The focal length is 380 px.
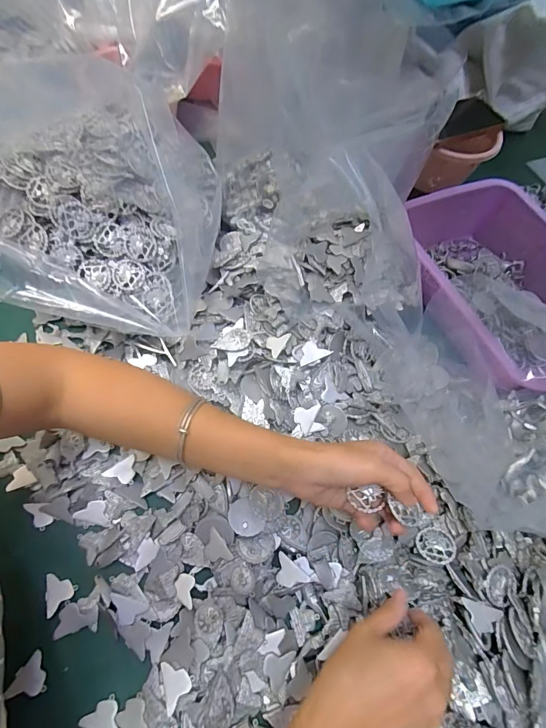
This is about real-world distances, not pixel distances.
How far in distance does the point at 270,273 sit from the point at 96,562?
36.8 centimetres

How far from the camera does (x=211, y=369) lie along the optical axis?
420 mm

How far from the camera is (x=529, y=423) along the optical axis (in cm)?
42.4

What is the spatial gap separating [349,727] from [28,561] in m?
0.303

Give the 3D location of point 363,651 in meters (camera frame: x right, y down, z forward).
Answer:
(0.062, 0.205, 0.255)

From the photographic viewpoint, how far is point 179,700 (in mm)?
287

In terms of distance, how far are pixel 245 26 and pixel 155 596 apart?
0.657m

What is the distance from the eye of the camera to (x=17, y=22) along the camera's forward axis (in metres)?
0.536

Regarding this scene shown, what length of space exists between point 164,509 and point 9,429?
6.36 inches

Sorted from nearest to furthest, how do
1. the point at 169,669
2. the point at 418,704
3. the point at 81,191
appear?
the point at 418,704 < the point at 169,669 < the point at 81,191

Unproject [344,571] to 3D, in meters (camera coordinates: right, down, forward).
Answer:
(0.066, 0.199, 0.348)

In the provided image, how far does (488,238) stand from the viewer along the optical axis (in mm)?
644

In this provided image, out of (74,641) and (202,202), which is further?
(202,202)

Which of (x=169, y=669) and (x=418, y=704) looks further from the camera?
(x=169, y=669)

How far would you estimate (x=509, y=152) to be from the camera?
780mm

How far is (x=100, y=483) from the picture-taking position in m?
0.366

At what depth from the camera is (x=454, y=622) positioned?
324 mm

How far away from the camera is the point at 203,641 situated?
0.312 meters

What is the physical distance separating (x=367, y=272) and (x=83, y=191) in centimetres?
31.7

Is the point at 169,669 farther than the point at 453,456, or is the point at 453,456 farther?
the point at 453,456

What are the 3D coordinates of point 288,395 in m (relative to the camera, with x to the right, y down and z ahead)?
(0.015, 0.038, 0.422)

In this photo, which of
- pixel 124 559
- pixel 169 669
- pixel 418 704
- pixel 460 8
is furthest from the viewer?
pixel 460 8

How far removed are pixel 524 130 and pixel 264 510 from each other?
84.1cm
